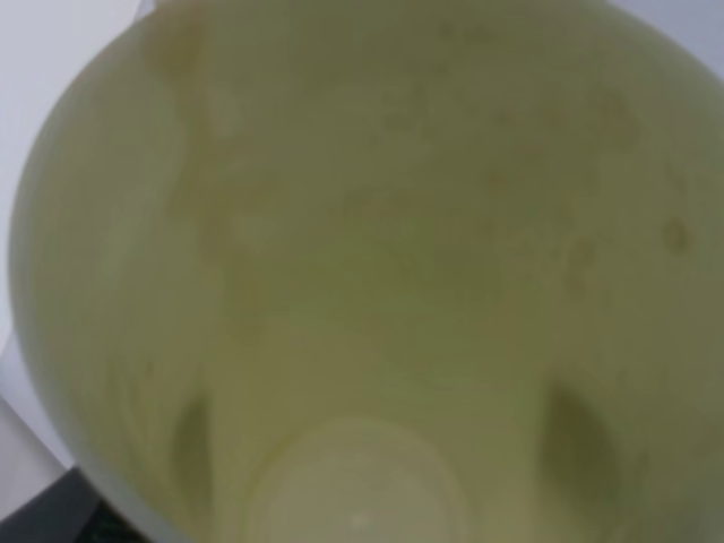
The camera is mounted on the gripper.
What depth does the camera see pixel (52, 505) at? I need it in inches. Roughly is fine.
The depth of pixel (52, 505) is 3 inches.
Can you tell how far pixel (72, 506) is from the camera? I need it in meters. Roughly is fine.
Looking through the camera, pixel (72, 506) is about 0.09 meters away.
